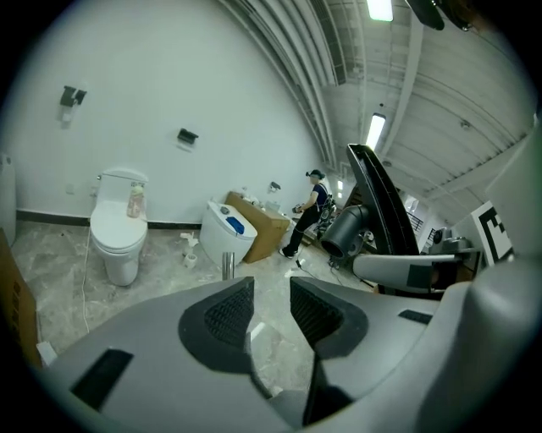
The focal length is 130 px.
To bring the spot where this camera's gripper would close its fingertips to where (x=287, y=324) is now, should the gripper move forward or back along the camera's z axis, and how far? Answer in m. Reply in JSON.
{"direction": "forward", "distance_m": 0.771}

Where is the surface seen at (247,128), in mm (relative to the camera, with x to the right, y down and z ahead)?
(-312, -1084, 1427)

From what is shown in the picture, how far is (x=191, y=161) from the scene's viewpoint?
1148mm

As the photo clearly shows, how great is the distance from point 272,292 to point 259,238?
59.1cm

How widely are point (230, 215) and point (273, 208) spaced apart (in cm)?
114.0

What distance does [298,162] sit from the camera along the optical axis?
273.6 cm

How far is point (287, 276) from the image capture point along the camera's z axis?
1578 mm

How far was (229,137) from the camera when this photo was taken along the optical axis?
132.0 centimetres

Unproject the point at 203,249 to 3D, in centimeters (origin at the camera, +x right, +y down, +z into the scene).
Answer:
(-77.1, 39.0, 130.9)

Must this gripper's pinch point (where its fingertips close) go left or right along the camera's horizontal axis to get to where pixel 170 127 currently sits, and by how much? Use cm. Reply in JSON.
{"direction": "left", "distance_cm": 91.0}

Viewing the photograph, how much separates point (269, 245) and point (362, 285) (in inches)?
97.21

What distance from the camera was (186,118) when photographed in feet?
2.897

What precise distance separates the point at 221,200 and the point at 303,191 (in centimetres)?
267.0

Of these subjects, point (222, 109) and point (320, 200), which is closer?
point (222, 109)

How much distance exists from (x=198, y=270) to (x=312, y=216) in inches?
67.72

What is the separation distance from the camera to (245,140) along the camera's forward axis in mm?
1496

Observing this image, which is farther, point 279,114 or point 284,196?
point 284,196

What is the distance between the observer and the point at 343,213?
0.462 ft

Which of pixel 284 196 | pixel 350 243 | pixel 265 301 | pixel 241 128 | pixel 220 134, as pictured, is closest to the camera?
pixel 350 243

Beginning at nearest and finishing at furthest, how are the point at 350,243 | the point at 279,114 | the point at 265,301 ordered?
the point at 350,243 < the point at 265,301 < the point at 279,114

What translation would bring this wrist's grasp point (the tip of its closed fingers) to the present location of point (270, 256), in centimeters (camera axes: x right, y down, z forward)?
(-3.6, 59.5, 178.9)

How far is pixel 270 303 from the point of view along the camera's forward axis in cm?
105.0

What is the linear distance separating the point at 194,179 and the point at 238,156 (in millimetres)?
631

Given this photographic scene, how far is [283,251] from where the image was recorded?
7.189 feet

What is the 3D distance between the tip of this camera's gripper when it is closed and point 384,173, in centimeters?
19.8

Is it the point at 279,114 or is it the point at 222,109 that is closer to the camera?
the point at 222,109

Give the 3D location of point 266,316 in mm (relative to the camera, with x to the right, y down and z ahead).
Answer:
(-50, 845, 887)
